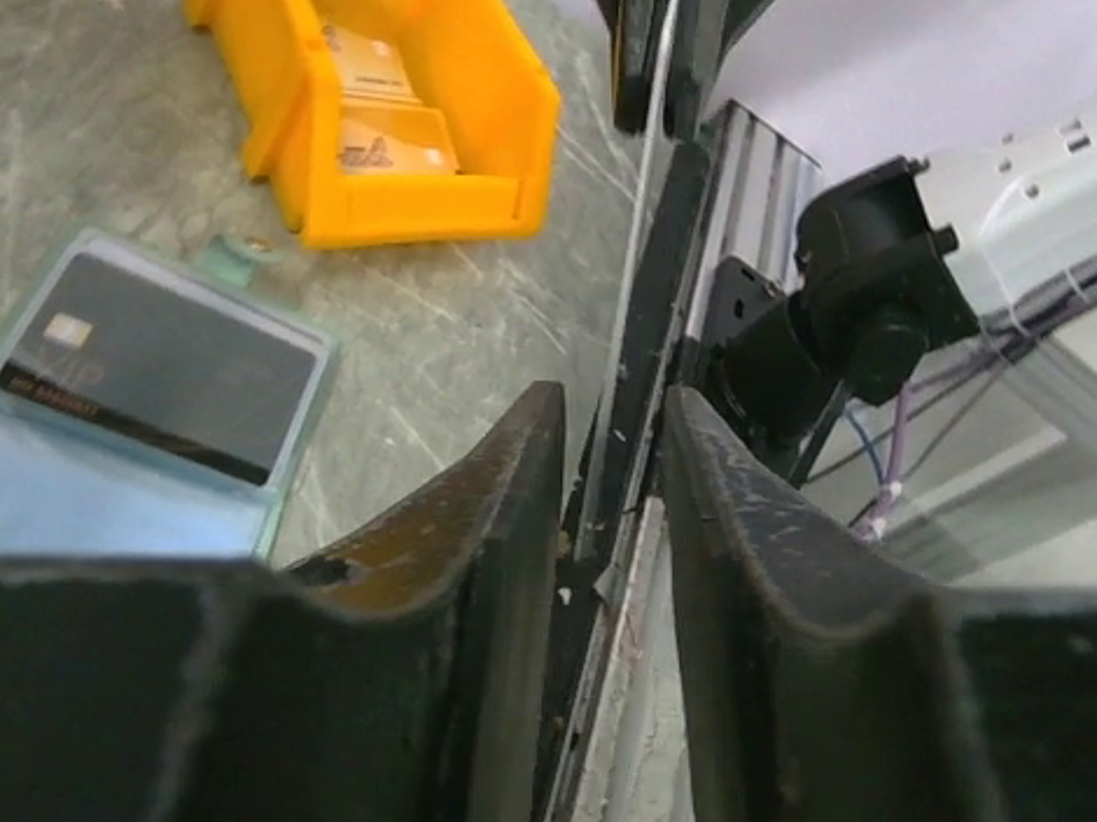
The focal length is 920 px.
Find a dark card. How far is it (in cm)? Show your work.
Location: (136, 358)
Opposite edges: (132, 437), (184, 297)
Size in pixels = sqrt((184 - 132)**2 + (437 - 297)**2) = 149 px
Actual size ~ 5.1 cm
Depth = focal length * actual size / size in pixels = 920 * 5.1 / 149 = 31.5 cm
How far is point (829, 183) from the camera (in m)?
0.748
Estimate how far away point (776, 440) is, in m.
0.470
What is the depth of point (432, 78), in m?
0.471
